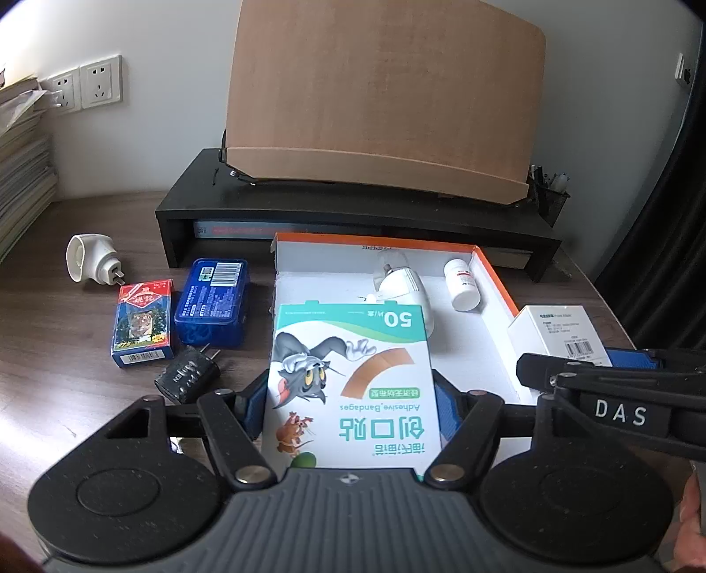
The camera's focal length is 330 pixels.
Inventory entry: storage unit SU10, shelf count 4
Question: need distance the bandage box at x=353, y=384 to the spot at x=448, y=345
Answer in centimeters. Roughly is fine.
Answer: 21

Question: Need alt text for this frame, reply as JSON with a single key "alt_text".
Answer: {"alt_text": "A black gripper holding a cartoon-printed adhesive bandage box over an open white box on a dark wooden desk"}

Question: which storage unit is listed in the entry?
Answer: SU10

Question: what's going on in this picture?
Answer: A black gripper holds a box of adhesive bandages with a cartoon cat and mouse on it above an open white box on a desk, with small boxes, a white bulb socket and a black plug nearby.

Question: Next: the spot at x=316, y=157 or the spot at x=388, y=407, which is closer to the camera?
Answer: spot at x=388, y=407

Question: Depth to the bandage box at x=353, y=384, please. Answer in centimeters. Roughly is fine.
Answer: 13

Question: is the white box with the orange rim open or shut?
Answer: open

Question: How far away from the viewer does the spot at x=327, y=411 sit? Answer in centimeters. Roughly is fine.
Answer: 12

